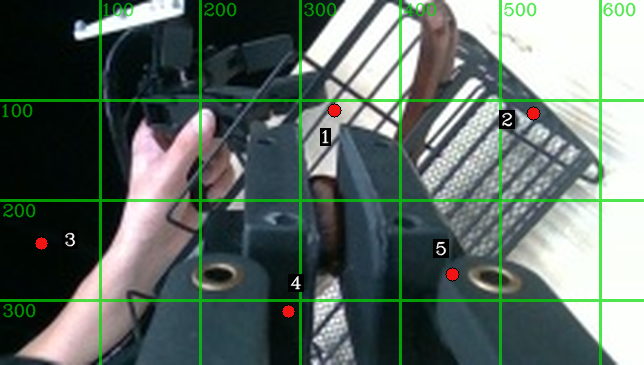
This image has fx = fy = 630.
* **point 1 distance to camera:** 50.7 cm.
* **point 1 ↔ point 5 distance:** 43.9 cm.
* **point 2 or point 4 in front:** Point 4.
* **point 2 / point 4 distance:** 27.6 cm.
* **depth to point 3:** 130.0 cm.
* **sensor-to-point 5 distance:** 7.3 cm.
